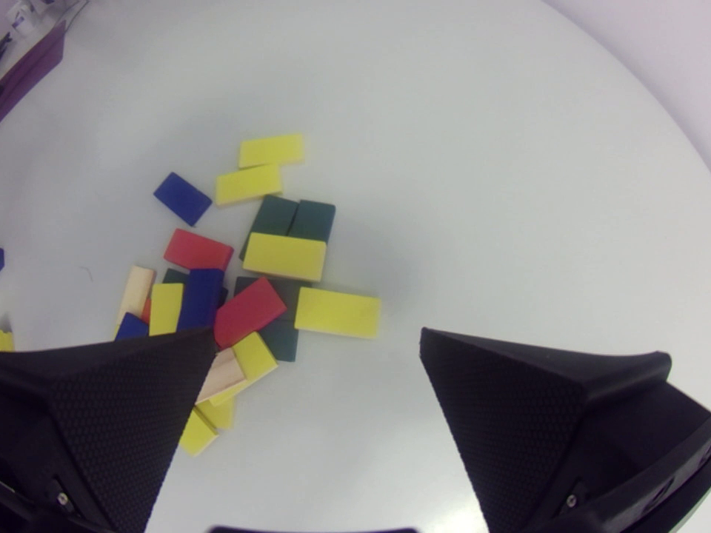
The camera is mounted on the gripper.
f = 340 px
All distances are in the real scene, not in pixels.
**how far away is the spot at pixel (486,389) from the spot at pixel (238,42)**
around 32.1 cm

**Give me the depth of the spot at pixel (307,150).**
around 20.6 cm

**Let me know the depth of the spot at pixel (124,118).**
around 22.7 cm

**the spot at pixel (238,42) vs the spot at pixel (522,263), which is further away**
the spot at pixel (238,42)

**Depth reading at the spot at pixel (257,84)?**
around 22.7 cm

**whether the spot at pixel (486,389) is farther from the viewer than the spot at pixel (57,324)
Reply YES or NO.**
NO

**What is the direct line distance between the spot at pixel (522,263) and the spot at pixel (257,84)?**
around 22.6 cm

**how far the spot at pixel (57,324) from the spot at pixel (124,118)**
around 18.5 cm

